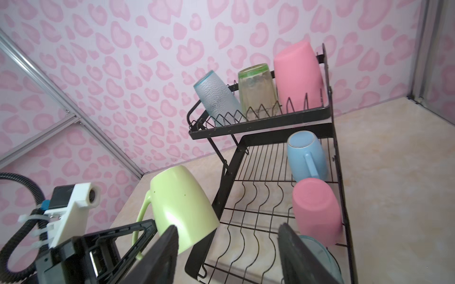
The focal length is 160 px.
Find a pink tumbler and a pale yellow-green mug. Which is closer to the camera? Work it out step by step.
Pink tumbler: at (315, 202), depth: about 24.7 cm
Pale yellow-green mug: at (176, 195), depth: about 21.8 cm
Depths: 21.8 < 24.7
Answer: pale yellow-green mug
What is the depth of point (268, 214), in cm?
38.1
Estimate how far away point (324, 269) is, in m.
0.062
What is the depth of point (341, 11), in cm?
41.3
